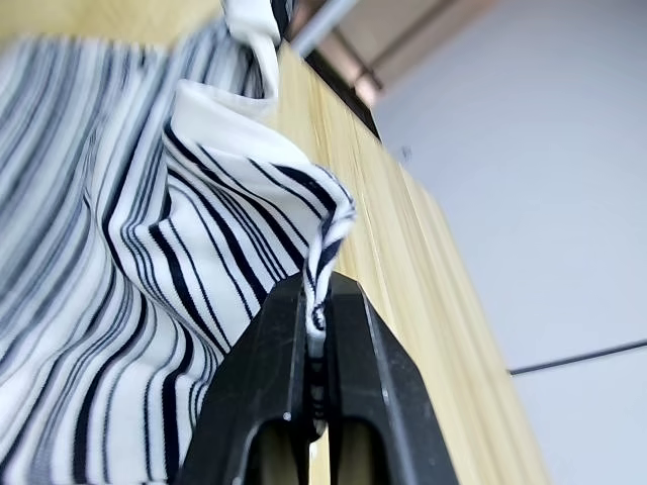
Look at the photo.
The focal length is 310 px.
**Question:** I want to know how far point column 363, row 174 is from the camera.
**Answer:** Roughly 58.9 cm

